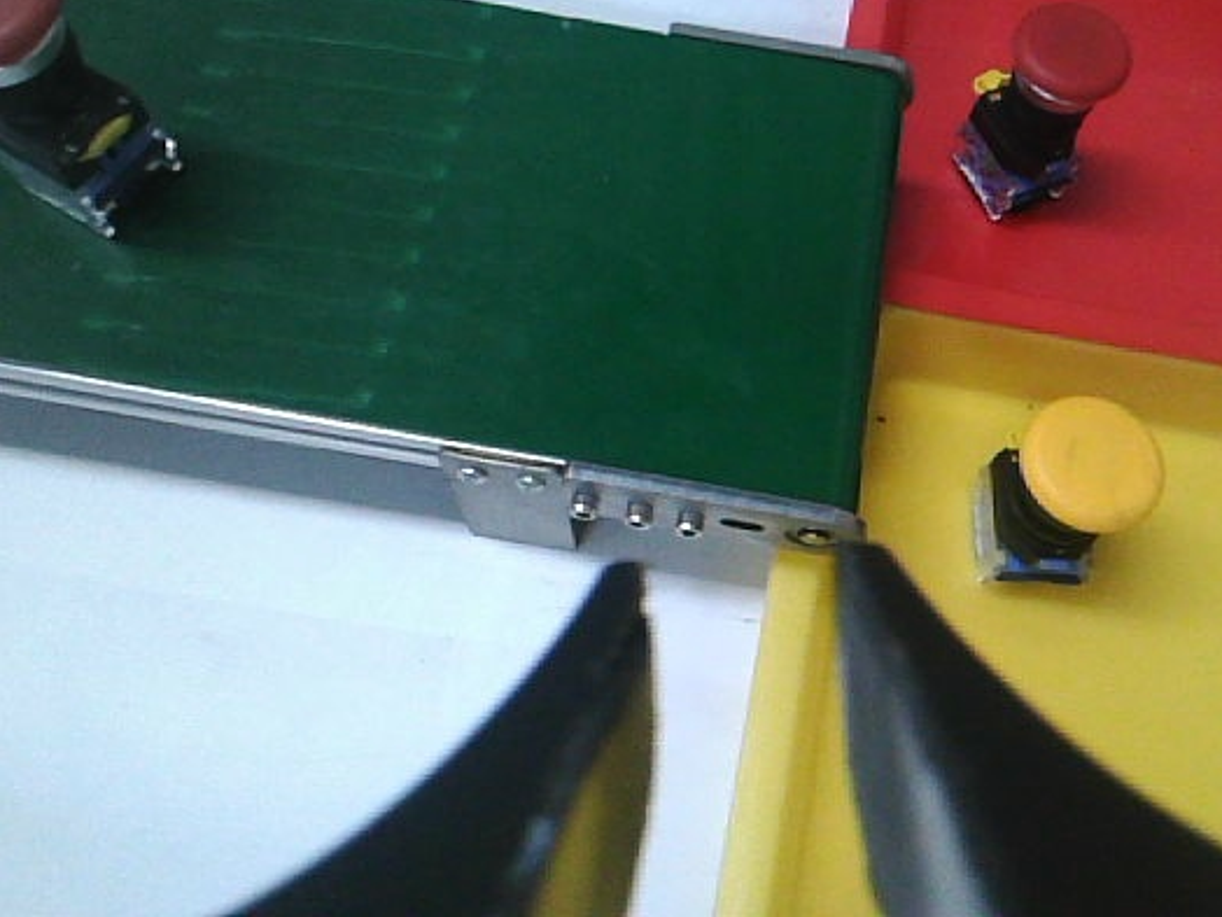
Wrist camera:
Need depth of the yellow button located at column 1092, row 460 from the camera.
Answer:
Roughly 30.7 cm from the viewpoint.
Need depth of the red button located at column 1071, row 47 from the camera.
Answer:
Roughly 36.5 cm from the viewpoint.
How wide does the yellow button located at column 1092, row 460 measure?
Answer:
That'd be about 3.7 cm.
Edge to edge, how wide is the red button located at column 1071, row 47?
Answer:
Approximately 3.8 cm.
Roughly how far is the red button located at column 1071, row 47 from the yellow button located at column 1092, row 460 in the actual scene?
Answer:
roughly 13.7 cm
